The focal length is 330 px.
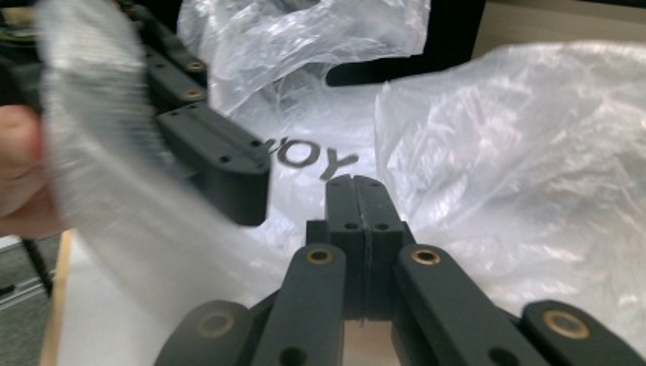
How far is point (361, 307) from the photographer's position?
3.09 inches

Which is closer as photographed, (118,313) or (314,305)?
(314,305)

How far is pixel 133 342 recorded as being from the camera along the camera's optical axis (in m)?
0.280

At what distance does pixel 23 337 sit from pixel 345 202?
1.460 meters

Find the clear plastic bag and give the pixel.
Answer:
(486,153)

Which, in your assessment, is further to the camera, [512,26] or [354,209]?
[512,26]

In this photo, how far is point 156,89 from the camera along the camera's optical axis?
120 mm

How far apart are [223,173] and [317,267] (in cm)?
5.1

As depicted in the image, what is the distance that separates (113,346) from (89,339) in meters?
0.027

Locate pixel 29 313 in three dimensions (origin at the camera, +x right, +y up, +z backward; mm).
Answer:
(-1008, -450, -1135)

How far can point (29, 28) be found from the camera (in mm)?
114

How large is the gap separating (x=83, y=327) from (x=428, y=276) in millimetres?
351

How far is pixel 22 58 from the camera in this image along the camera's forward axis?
0.108 metres

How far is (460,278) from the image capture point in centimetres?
6.2

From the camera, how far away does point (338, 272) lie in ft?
0.212

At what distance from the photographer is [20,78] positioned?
0.345 feet

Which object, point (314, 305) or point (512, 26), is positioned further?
point (512, 26)

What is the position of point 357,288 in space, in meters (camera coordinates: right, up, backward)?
(0.008, -0.025, -0.079)
